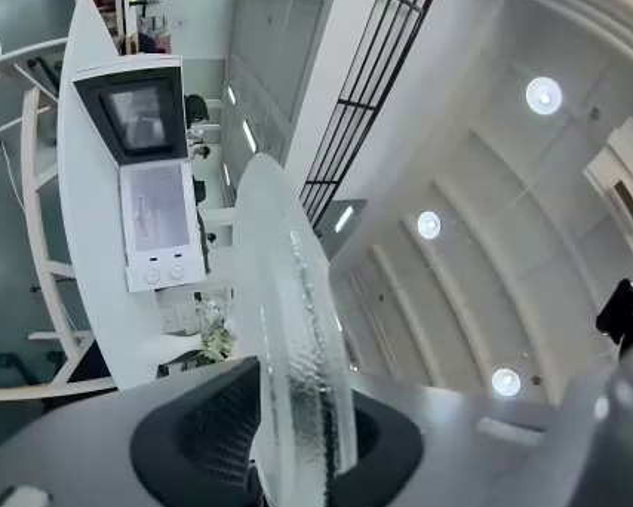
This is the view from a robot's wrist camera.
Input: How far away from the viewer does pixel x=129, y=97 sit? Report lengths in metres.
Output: 0.35 metres
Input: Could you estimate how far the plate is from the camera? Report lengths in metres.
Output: 0.09 metres
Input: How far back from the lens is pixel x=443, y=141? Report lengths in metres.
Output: 3.87 metres
